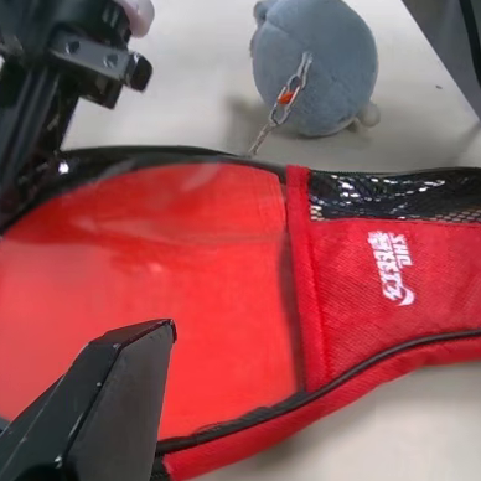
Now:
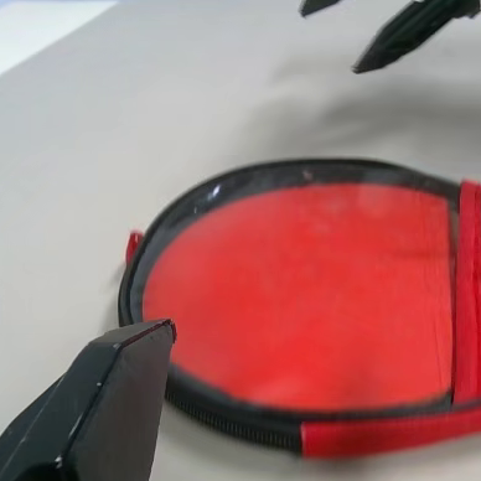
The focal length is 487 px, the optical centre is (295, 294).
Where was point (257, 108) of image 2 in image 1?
hidden
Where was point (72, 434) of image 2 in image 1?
on the gripper
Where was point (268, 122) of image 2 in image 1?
hidden
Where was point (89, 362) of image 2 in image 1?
on the gripper
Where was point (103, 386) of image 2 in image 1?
on the gripper
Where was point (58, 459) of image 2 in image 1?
on the gripper
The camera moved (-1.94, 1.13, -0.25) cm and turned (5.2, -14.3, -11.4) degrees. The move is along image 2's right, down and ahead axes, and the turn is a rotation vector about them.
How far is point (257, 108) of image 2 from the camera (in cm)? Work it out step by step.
In image 1: hidden, so can't triangulate
Depth: about 38.7 cm
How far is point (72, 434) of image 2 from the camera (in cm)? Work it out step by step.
In image 1: it moves with the camera, so can't triangulate
Depth: about 6.0 cm
